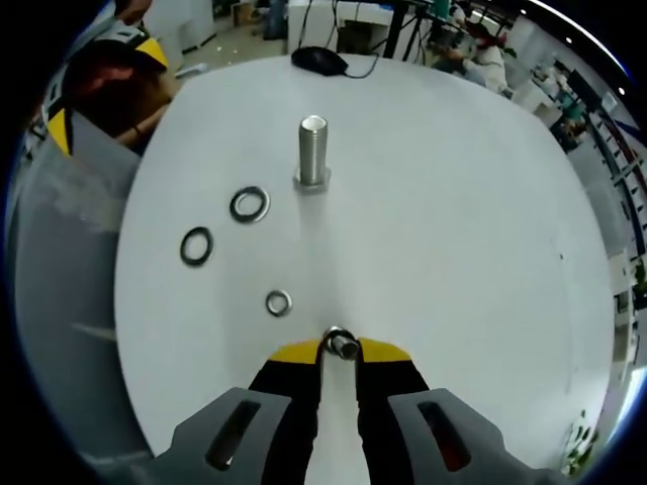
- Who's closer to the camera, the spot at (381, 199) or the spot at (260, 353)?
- Between the spot at (381, 199) and the spot at (260, 353), the one more in the foreground is the spot at (260, 353).
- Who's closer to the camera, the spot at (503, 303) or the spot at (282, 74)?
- Between the spot at (503, 303) and the spot at (282, 74), the one more in the foreground is the spot at (503, 303).
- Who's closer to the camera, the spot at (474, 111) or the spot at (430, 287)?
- Between the spot at (474, 111) and the spot at (430, 287), the one more in the foreground is the spot at (430, 287).
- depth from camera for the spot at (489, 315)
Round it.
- The camera is separated from the spot at (489, 315) by 6 inches.
